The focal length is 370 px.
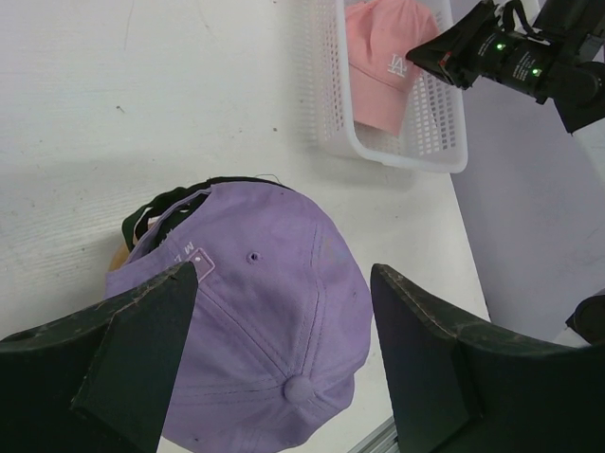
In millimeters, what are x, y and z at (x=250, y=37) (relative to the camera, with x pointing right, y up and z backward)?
(-76, 276, -542)

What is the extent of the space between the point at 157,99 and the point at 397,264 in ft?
1.50

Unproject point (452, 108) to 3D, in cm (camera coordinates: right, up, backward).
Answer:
(25.9, 20.4, -64.6)

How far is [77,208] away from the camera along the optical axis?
38.7 cm

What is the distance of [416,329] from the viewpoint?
0.305 feet

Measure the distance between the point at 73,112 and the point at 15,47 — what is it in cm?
7.8

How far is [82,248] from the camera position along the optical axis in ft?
1.26

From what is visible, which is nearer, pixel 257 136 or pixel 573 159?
pixel 257 136

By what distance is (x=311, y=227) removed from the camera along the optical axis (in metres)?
0.24

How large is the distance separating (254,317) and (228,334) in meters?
0.02

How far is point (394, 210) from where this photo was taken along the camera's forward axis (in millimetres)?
664

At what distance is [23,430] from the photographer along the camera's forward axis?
0.06m

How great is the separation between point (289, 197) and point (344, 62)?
310 mm

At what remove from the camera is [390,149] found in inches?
26.46

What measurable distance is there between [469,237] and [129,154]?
70.5 centimetres

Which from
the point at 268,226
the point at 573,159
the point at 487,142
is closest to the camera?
the point at 268,226

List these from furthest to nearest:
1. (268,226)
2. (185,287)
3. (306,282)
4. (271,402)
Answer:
1. (268,226)
2. (306,282)
3. (271,402)
4. (185,287)

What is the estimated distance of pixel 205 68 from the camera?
0.49m

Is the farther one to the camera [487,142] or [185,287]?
[487,142]

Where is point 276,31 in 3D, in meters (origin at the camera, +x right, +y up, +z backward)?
(-0.040, 0.299, -0.570)

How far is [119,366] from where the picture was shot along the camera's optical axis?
8.6cm

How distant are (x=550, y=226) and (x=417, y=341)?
2.449ft
